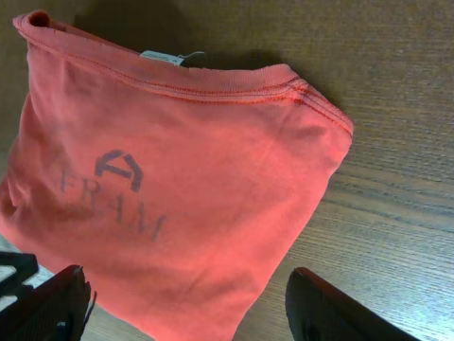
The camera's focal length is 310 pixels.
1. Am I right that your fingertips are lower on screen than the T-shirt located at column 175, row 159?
Yes
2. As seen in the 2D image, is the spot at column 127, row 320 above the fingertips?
No
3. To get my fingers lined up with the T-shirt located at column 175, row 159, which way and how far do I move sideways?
Left by 0.9 centimetres
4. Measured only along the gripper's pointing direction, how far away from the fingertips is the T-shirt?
Approx. 12.8 centimetres
